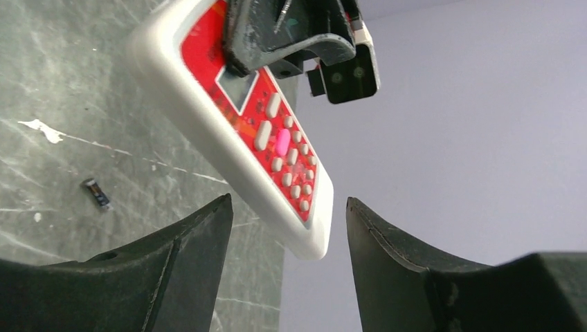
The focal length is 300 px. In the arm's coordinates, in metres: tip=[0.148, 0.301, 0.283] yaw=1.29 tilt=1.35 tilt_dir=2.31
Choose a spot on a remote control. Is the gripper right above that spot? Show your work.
Remote control: at (229, 112)
Going straight down, the gripper lands at: (287, 202)
Gap right in the image ≈ -0.055 m
Gap up in the image ≈ 0.031 m
Image right, in the arm's axes = (cos(yaw), sin(yaw)) = (cos(1.29), sin(1.29)) = (0.277, 0.961)
Image up, in the arm's axes = (-sin(yaw), cos(yaw)) = (-0.961, 0.277)
Move = gap right · image right + gap up · image up = -0.055 · (0.277, 0.961) + 0.031 · (-0.961, 0.277) = (-0.045, -0.044) m
Goal = tip + move = (0.148, 0.301) + (-0.045, -0.044) = (0.103, 0.257) m
Length of the move = √((-0.045)² + (-0.044)²) = 0.063 m
Lined up (within 0.02 m)? 0.063 ≥ 0.02, so no
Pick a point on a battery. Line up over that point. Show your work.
Battery: at (91, 183)
Going straight down, the gripper lands at: (287, 202)
Gap right in the image ≈ 0.069 m (measured in the arm's xy plane; from this camera angle, the point appears left of the landing spot)
Gap up in the image ≈ 0.016 m
Image right, in the arm's axes = (cos(yaw), sin(yaw)) = (cos(1.29), sin(1.29)) = (0.277, 0.961)
Image up, in the arm's axes = (-sin(yaw), cos(yaw)) = (-0.961, 0.277)
Move = gap right · image right + gap up · image up = 0.069 · (0.277, 0.961) + 0.016 · (-0.961, 0.277) = (0.004, 0.071) m
Goal = tip + move = (0.148, 0.301) + (0.004, 0.071) = (0.152, 0.372) m
Length of the move = √(0.004² + 0.071²) = 0.071 m
Lined up already (within 0.02 m)? 0.071 ≥ 0.02, so no
